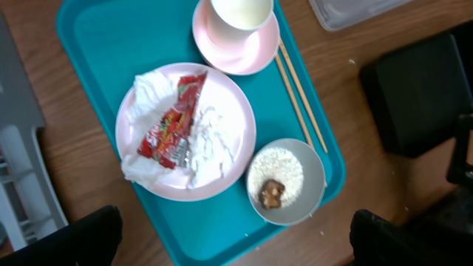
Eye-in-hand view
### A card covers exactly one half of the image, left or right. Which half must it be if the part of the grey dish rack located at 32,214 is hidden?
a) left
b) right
a) left

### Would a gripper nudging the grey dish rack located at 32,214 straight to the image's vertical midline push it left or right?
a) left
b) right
b) right

